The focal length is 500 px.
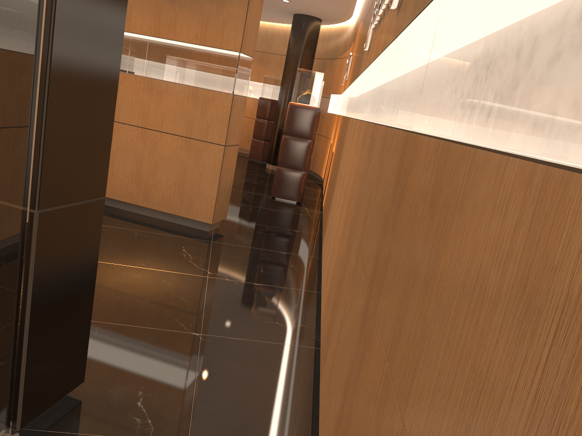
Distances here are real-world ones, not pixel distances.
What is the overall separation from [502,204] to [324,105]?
35.6ft

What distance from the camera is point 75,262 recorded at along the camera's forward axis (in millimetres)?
2038

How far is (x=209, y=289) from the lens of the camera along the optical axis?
382 centimetres

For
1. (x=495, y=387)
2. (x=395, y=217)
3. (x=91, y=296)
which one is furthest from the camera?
(x=91, y=296)

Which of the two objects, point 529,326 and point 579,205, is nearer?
point 579,205

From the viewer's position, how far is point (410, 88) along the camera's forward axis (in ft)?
5.42

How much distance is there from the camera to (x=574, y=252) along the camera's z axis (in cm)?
47

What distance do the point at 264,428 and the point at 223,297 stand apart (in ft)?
4.89

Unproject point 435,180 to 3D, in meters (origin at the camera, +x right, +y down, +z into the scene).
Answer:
(0.30, -0.08, 1.06)

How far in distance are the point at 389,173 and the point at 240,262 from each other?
303cm

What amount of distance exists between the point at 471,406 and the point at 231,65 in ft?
15.4

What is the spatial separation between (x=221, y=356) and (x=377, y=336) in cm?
174

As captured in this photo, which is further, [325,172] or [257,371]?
[325,172]

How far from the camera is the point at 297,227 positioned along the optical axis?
6322 mm

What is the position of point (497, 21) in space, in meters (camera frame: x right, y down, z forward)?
(0.36, -0.34, 0.87)

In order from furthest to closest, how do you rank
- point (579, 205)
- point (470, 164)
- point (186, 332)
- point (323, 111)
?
point (323, 111), point (186, 332), point (470, 164), point (579, 205)

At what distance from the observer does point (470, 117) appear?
36.0 inches

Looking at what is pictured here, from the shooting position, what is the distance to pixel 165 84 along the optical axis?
513cm

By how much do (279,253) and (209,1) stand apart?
2.56 meters

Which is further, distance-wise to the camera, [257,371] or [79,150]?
[257,371]

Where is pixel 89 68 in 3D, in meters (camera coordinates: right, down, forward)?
(-0.73, -0.55, 1.84)

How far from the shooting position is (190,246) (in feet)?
15.5

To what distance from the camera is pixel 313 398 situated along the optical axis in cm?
265
